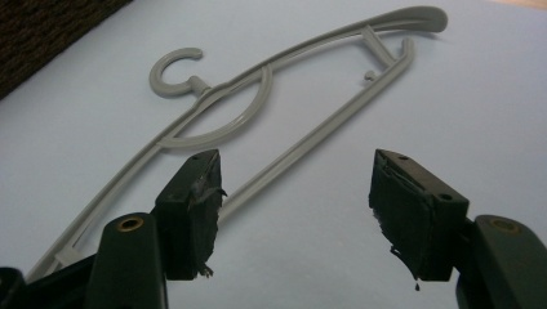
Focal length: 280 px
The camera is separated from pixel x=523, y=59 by 24.9 centimetres.
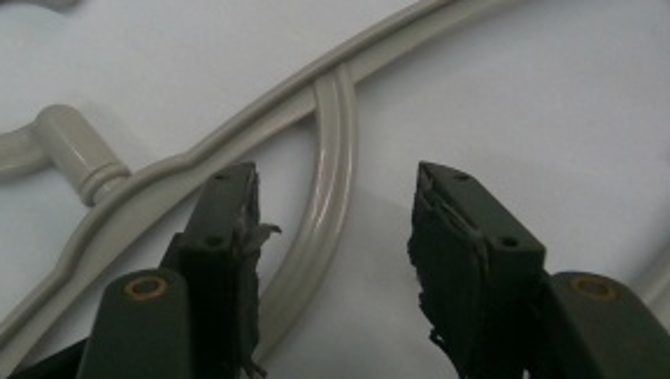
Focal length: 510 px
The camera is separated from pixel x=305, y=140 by 13.0 centimetres.
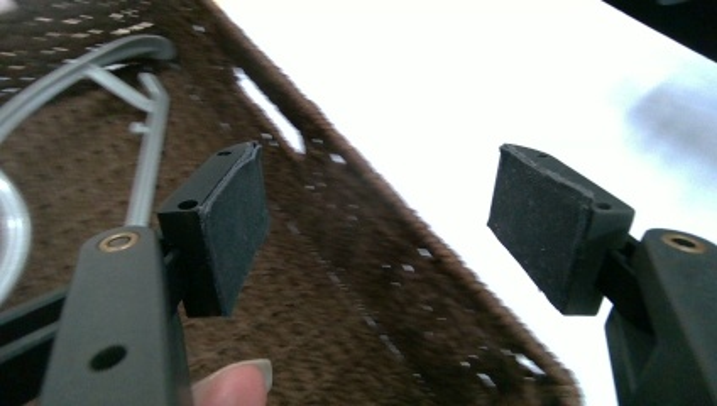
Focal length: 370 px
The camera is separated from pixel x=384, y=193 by 14.5 centimetres.
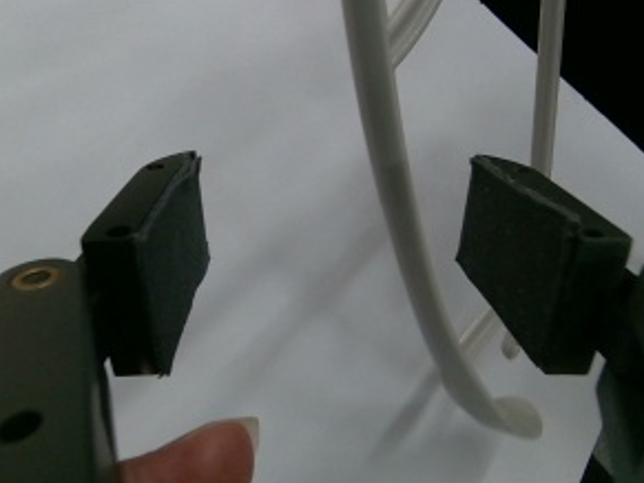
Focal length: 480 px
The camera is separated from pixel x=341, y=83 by 31.6 centimetres.
